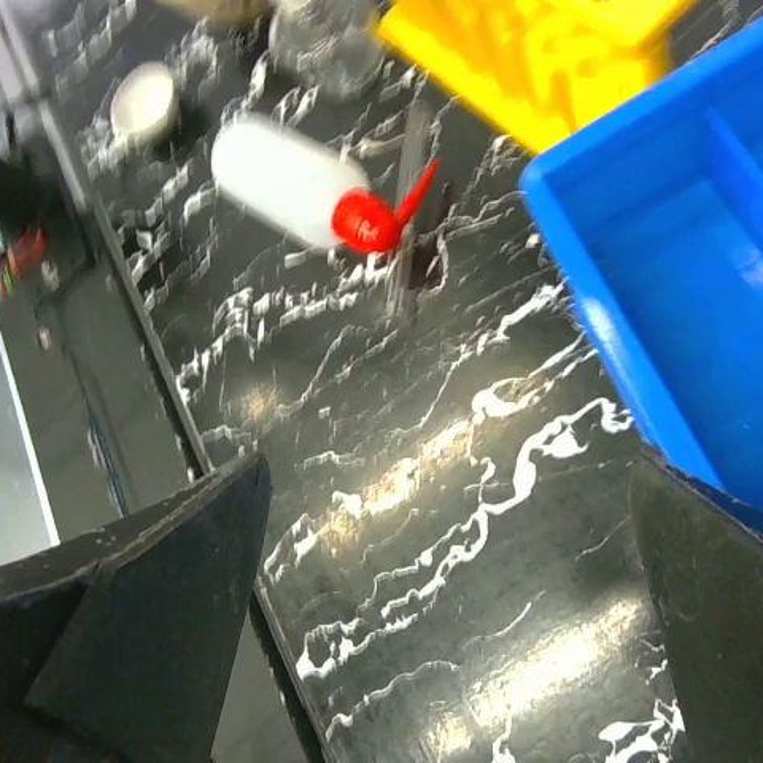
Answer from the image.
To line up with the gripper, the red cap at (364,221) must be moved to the right in this image.
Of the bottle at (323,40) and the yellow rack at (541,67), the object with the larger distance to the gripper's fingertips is the bottle.
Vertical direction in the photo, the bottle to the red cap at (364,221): down.
